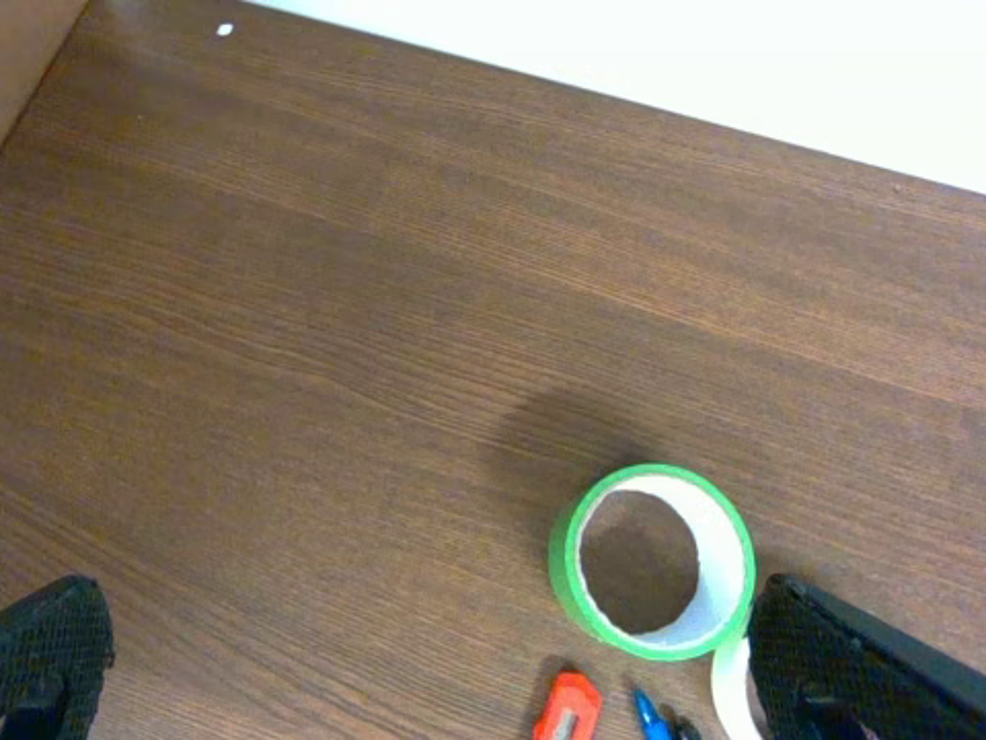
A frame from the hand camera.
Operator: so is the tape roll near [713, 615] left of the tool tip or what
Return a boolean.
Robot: false
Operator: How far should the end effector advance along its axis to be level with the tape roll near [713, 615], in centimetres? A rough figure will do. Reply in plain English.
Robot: The along-axis distance from the fingertips to the tape roll near [713, 615] works out to 17cm.
